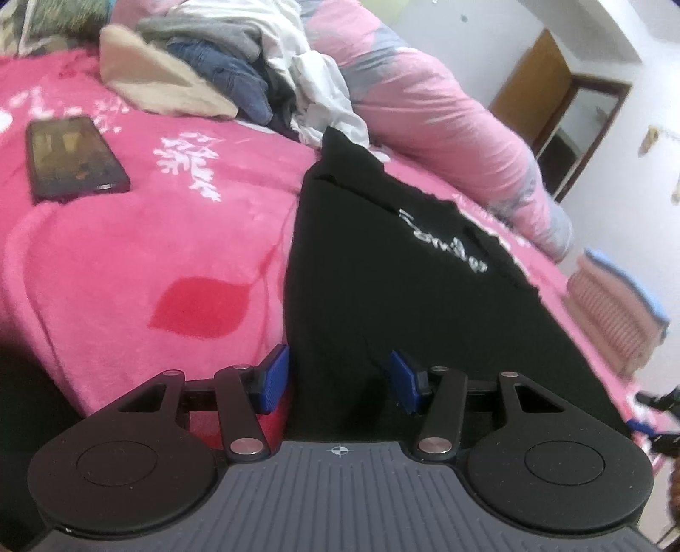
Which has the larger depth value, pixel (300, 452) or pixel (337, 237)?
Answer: Pixel (337, 237) is farther.
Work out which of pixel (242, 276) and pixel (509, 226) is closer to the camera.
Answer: That's pixel (242, 276).
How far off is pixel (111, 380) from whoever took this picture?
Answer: It's roughly 10.2cm from the lens.
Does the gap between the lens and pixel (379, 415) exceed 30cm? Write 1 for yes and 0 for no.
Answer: 0
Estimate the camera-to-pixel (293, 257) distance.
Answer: 22.0cm, roughly.
